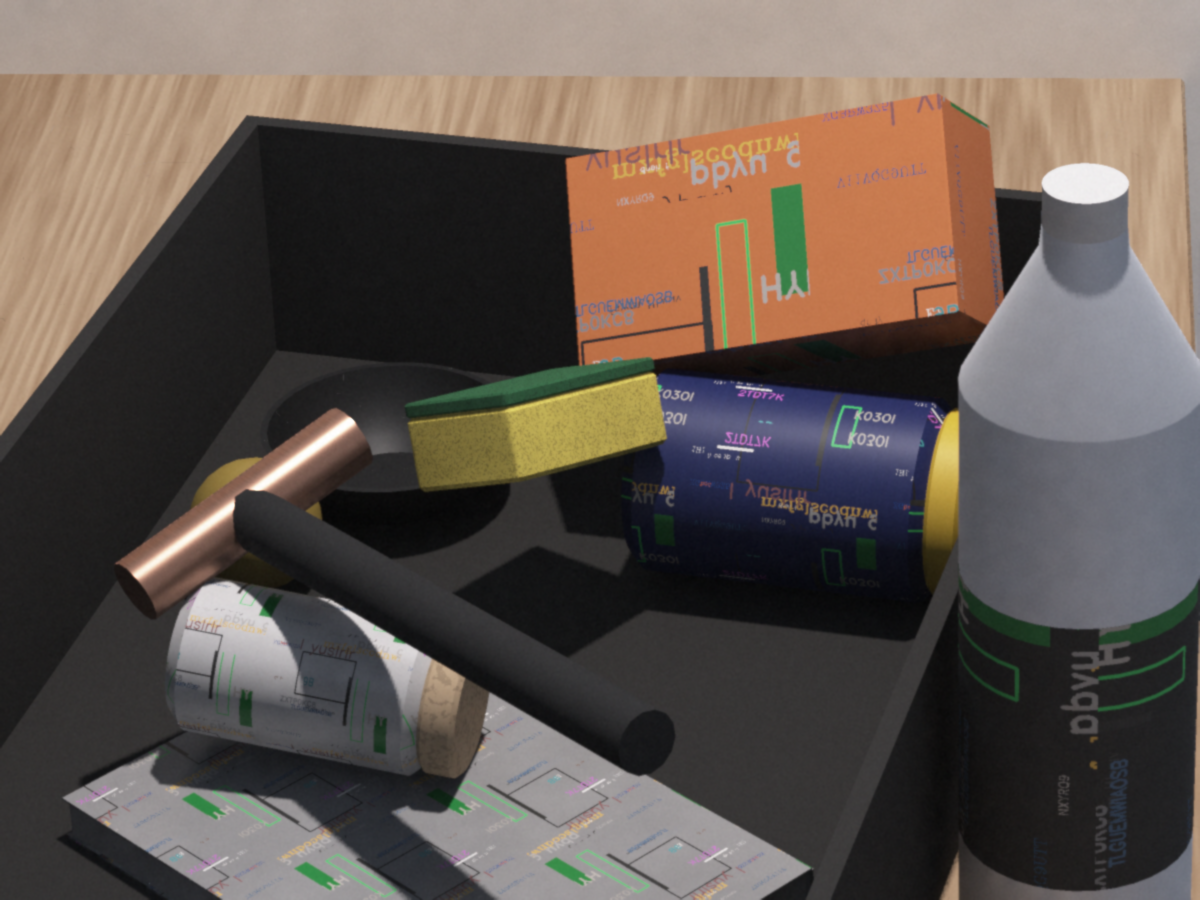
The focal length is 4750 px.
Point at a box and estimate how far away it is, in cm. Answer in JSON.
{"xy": [788, 241], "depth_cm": 197.7}
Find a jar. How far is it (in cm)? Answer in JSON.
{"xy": [316, 683], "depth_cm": 183.4}
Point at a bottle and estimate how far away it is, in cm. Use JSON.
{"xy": [1078, 571], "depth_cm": 168.0}
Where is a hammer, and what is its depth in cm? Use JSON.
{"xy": [384, 593], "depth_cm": 177.9}
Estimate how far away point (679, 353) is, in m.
1.990
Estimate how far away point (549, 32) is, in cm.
243.3
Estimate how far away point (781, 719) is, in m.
1.922
